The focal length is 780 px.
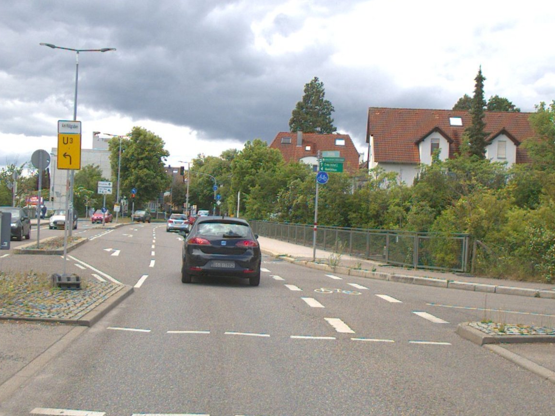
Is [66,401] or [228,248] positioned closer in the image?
[66,401]

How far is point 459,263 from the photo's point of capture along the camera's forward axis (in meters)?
22.8

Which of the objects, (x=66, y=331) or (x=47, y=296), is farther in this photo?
(x=47, y=296)

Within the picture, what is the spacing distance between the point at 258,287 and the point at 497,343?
7.46 metres

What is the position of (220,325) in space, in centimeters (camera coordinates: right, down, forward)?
(-79, 153, 1064)

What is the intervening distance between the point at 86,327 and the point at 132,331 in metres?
0.60

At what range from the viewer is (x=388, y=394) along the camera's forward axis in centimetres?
694

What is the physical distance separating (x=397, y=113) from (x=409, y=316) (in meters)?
61.6

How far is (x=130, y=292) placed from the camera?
1372 centimetres

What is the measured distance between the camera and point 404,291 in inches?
694

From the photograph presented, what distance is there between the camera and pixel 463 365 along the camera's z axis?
28.0 feet

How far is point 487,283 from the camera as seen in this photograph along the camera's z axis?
62.5ft

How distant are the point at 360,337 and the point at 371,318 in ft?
6.75

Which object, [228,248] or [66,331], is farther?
[228,248]

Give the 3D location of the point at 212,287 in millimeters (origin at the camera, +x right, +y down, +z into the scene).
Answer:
(-1359, 1575, 16145)

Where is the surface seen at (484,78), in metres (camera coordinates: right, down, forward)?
(15.36, -9.13, 58.59)

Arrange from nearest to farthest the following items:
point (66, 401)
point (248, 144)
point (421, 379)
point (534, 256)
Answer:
point (66, 401), point (421, 379), point (534, 256), point (248, 144)

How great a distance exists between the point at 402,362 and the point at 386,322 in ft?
10.6

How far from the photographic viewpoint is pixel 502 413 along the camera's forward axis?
636cm

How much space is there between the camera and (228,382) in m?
7.00

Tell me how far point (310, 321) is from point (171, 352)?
3263 millimetres

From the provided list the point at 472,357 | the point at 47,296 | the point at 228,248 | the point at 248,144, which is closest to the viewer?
the point at 472,357

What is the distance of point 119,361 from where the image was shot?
7796 millimetres
